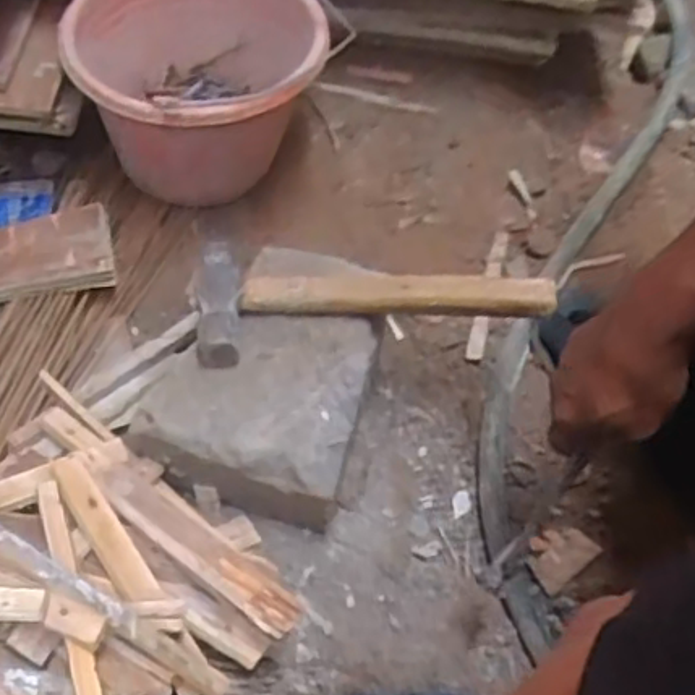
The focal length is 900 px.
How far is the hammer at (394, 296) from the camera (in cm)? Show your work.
Edge pixels: (201, 339), (557, 284)
Real span parallel to the image plane ~ 28.9 cm
Apparent span = sqrt((557 - 201)**2 + (339 - 284)**2) = 360 px
Distance = focal length * real span / apparent span = 900 * 28.9 / 360 = 72.2 cm
